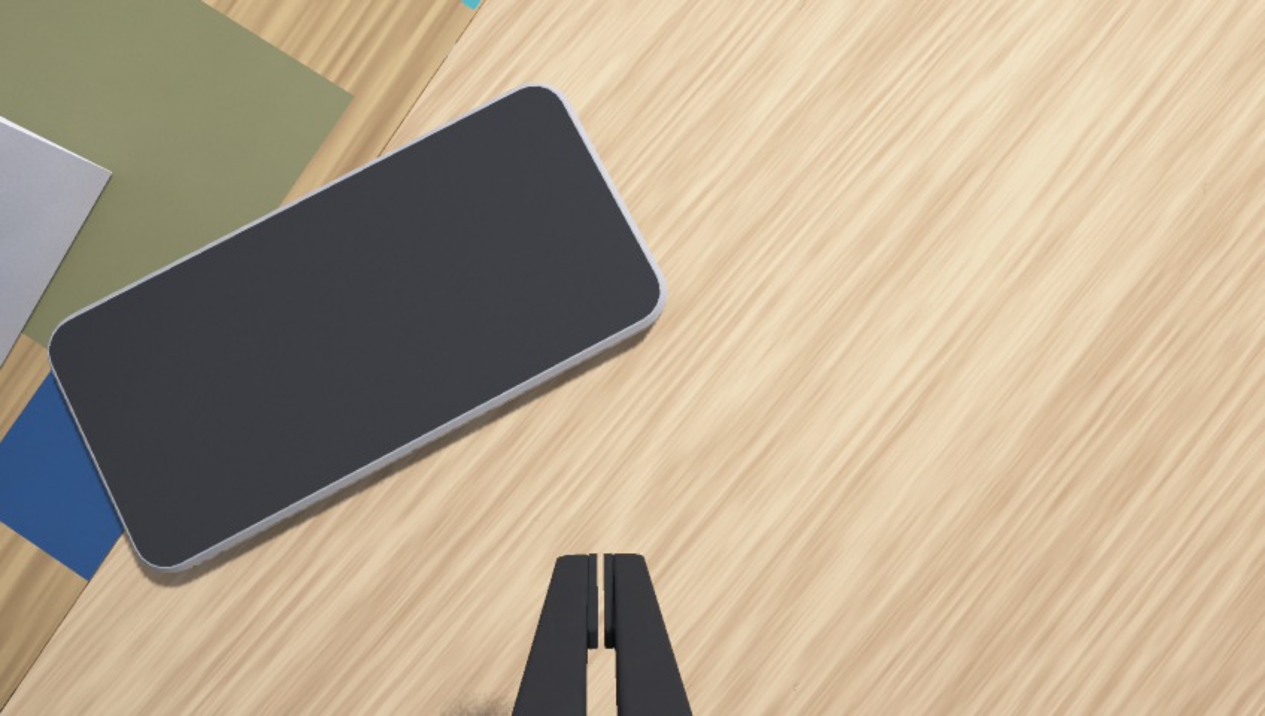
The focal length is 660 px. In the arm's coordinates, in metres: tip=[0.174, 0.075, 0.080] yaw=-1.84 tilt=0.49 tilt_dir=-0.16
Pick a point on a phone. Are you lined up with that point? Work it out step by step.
Phone: at (354, 325)
Going straight down, the gripper lands at: (614, 504)
Gap right in the image ~ -0.067 m
Gap up in the image ~ 0.048 m
Image right, in the arm's axes = (cos(yaw), sin(yaw)) = (cos(-1.84), sin(-1.84)) = (-0.266, -0.964)
Image up, in the arm's axes = (-sin(yaw), cos(yaw)) = (0.964, -0.266)
Move = gap right * image right + gap up * image up = -0.067 * (-0.266, -0.964) + 0.048 * (0.964, -0.266) = (0.064, 0.052) m
Target = tip + move = (0.174, 0.075) + (0.064, 0.052) = (0.238, 0.127) m
Length of the move = sqrt(0.064**2 + 0.052**2) = 0.082 m
Lined up (within 0.02 m)? 0.082 >= 0.02, so no
